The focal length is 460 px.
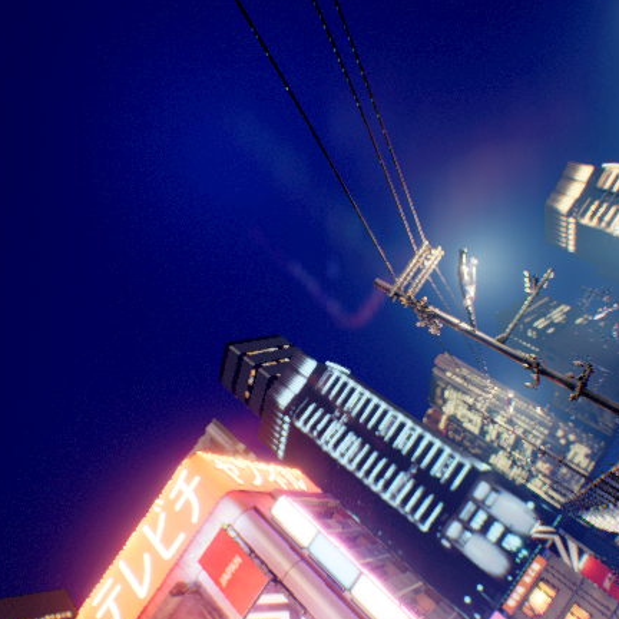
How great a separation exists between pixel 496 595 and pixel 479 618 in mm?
4189

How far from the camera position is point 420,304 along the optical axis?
38.0 ft

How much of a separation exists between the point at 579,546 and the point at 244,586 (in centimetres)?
3393

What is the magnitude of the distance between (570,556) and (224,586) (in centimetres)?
3315

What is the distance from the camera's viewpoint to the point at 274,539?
2585cm

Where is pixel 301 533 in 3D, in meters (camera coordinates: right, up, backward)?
(-0.45, -13.76, -26.63)

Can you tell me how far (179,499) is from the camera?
29.3 m

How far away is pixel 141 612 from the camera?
1073 inches

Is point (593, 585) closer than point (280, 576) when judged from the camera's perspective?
No

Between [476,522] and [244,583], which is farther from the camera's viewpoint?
[476,522]

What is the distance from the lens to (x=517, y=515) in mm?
64694

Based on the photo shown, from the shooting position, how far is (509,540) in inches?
2512

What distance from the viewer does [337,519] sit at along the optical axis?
3571 centimetres

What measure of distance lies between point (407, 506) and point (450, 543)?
28.0 ft

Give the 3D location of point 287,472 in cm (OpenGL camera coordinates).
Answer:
(-190, -1458, -3928)

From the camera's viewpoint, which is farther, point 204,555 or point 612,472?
point 204,555

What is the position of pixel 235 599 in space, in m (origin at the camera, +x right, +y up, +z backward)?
(-4.09, -16.27, -24.17)

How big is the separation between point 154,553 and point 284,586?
9771 mm

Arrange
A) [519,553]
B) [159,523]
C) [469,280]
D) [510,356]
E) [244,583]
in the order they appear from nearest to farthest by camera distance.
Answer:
[510,356] → [469,280] → [244,583] → [159,523] → [519,553]

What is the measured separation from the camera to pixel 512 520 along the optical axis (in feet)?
212

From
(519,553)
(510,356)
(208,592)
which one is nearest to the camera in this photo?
(510,356)

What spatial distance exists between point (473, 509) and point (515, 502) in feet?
20.5

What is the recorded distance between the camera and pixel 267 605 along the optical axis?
2327 centimetres
